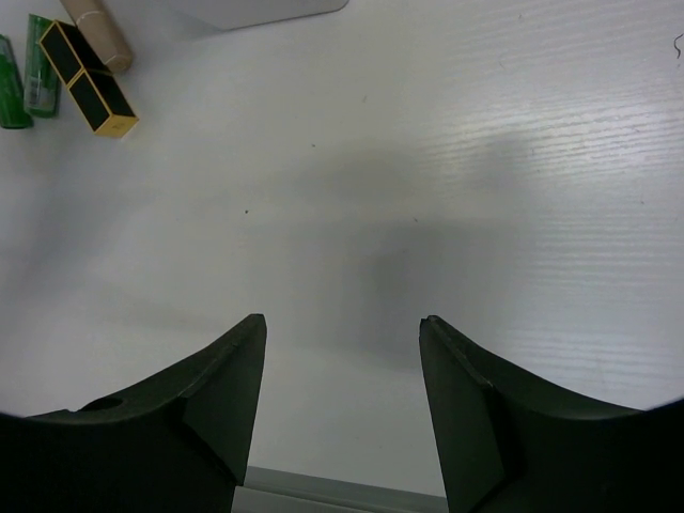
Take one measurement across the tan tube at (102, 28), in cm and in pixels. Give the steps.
Physical span ≈ 2.2 cm
Endpoints: (86, 40), (113, 21)
Span in pixels = √((113 − 86)² + (40 − 21)²) = 33 px
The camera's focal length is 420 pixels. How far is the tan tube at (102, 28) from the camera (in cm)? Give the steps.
Distance from the camera = focal length × physical span ÷ span in pixels = 420 × 2.2 ÷ 33 = 28.0 cm
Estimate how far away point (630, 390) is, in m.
0.23
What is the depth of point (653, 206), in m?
0.21
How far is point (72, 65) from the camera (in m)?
0.28
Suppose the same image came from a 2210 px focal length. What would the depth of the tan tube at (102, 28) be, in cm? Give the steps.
Distance from the camera = focal length × physical span ÷ span in pixels = 2210 × 2.2 ÷ 33 = 147.3 cm
